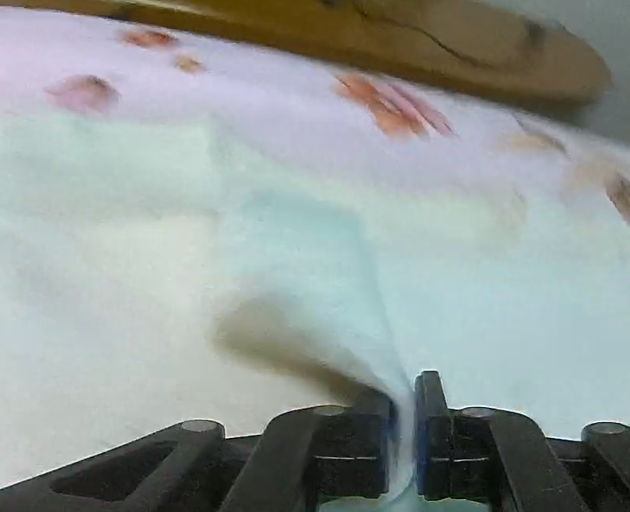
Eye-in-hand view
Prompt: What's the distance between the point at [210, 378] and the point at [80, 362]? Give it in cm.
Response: About 3.5 cm

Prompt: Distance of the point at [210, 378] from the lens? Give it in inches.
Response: About 6.0 in

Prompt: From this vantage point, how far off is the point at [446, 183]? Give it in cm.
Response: About 26.3 cm

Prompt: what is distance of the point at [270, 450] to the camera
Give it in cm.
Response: About 9.2 cm

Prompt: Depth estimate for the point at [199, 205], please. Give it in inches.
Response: About 8.1 in

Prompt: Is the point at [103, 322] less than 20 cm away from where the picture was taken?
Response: Yes

